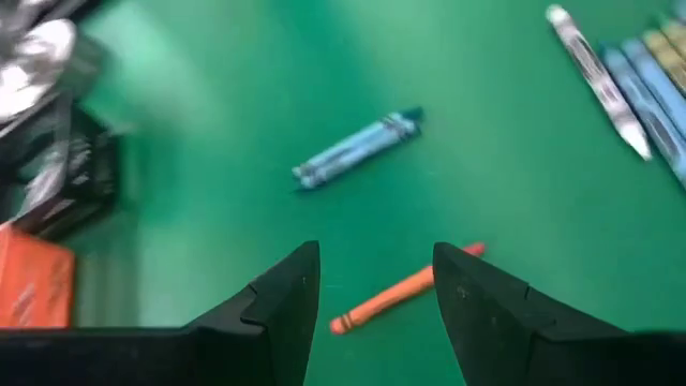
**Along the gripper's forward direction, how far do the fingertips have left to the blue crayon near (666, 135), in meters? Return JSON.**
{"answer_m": 0.059}

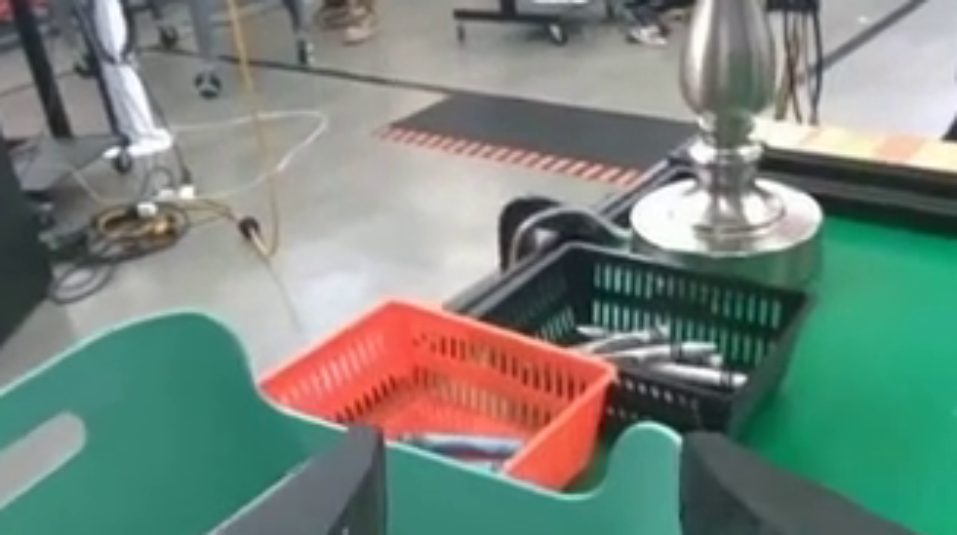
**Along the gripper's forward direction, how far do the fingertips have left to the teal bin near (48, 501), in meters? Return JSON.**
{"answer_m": 0.246}

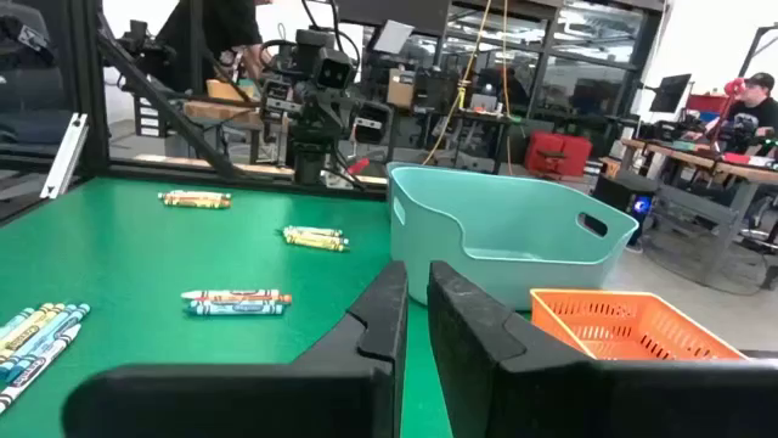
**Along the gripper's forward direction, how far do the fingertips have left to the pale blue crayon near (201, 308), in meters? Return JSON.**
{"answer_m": 0.220}

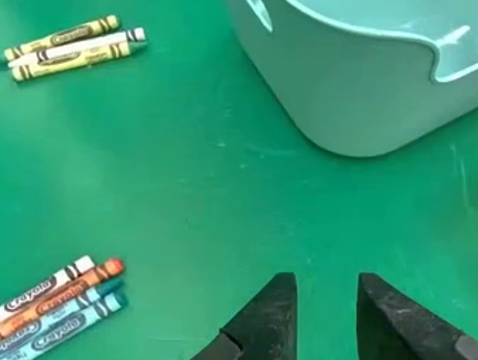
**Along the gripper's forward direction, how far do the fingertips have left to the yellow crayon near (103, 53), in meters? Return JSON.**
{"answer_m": 0.233}

